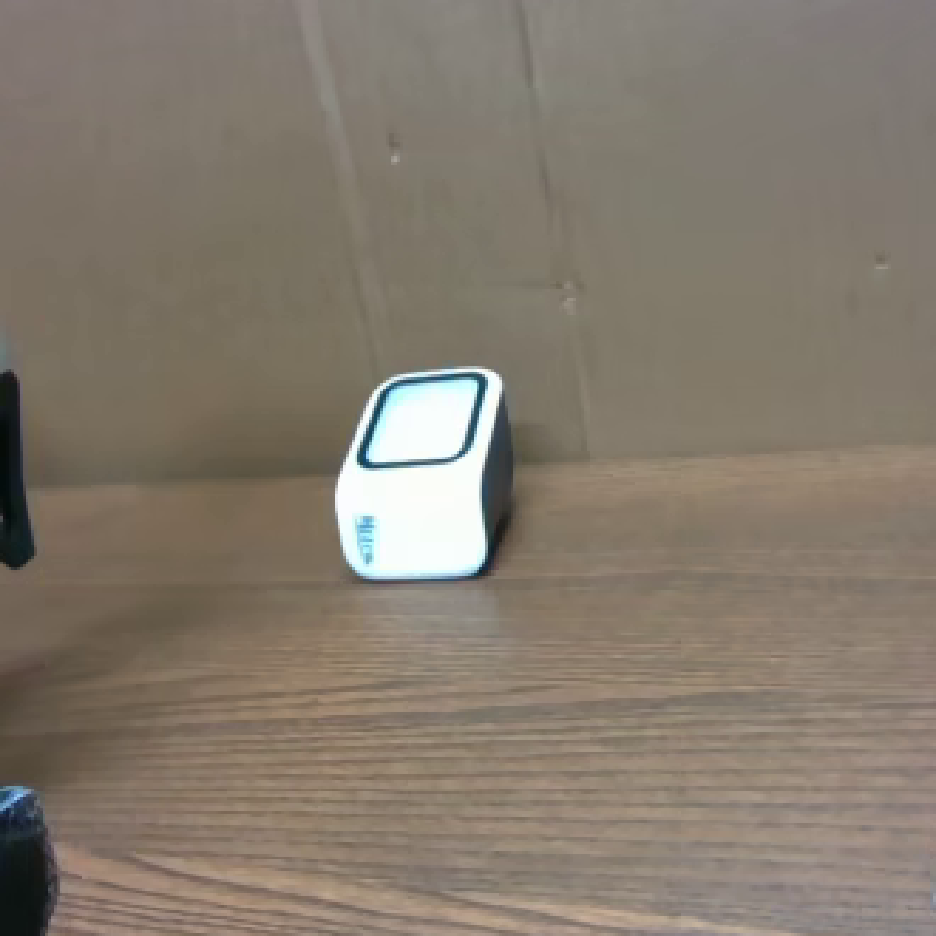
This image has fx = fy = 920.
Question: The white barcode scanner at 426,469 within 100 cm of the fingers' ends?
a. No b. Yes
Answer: b

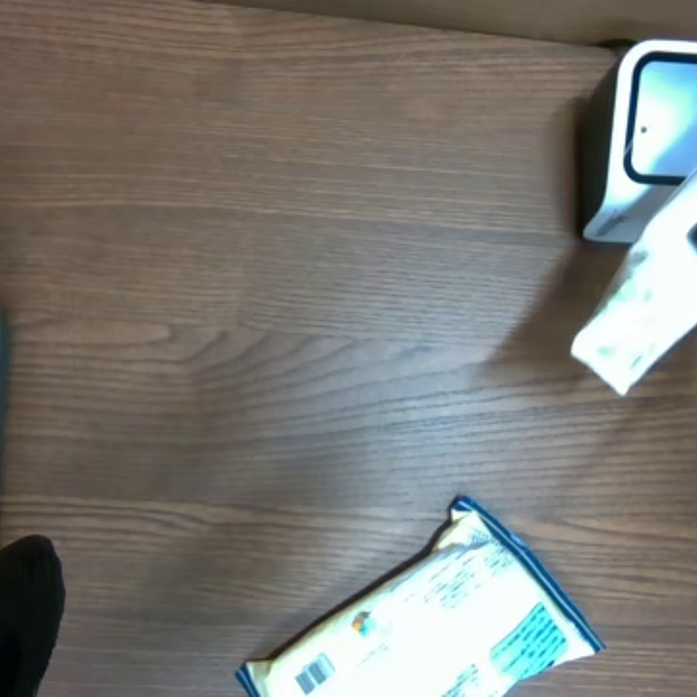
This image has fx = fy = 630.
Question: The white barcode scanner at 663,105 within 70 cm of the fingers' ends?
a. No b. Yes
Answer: b

